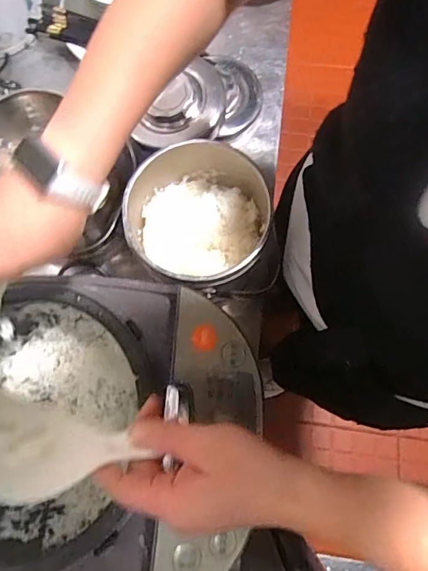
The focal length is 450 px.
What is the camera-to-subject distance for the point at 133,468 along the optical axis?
303 millimetres

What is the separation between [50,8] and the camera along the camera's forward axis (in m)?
0.640

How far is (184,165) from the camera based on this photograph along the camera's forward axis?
0.490 metres

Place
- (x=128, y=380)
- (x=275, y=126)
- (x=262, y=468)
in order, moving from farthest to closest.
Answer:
(x=275, y=126)
(x=128, y=380)
(x=262, y=468)

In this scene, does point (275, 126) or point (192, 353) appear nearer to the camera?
point (192, 353)

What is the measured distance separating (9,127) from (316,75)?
4.203 ft

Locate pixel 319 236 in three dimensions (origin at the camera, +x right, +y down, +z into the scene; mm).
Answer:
(100, -52, 427)

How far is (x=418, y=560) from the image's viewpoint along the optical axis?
287mm

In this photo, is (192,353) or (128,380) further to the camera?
(128,380)

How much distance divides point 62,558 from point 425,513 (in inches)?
10.72

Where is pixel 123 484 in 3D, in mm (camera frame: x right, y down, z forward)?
(-55, 115, 293)

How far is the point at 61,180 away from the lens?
27.9 centimetres

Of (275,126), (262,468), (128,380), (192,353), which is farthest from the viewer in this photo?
(275,126)

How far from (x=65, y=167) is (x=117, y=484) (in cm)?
19.7

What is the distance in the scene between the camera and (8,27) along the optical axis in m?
0.645

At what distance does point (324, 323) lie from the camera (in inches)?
17.50

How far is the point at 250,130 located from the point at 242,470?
487 millimetres

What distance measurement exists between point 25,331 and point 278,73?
0.522 metres

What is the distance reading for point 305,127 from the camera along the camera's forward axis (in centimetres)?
148.3

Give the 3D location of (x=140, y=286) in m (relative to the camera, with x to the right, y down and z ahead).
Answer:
(-0.070, -0.005, 0.432)

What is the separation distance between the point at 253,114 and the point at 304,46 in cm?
103.1

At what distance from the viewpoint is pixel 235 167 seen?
0.494 metres
